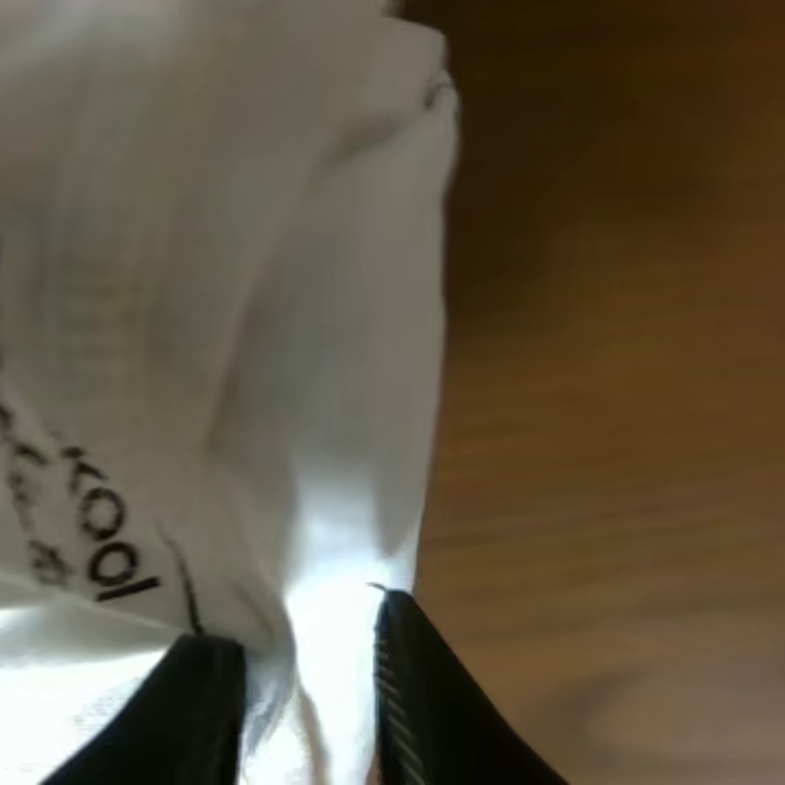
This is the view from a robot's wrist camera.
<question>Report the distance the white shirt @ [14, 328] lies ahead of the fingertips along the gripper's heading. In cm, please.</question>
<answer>around 2.7 cm</answer>
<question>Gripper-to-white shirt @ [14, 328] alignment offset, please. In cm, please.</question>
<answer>4.4 cm left, 3.6 cm up</answer>
